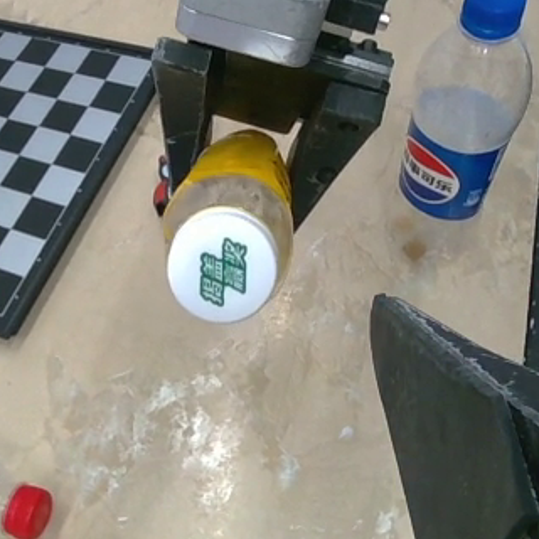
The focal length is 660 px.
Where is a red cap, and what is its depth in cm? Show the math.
Position in the image: (29, 509)
Edges: (8, 502), (47, 522)
Size in the image = sqrt((47 - 8)^2 + (522 - 502)^2) = 44 px
Real size: about 2.9 cm
Distance from the camera = focal length * real size / size in the image = 660 * 2.9 / 44 = 43.5 cm
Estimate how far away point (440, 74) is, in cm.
37.1
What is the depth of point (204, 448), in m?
0.455
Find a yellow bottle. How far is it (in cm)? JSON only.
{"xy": [228, 223], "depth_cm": 17.3}
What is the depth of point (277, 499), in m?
0.431
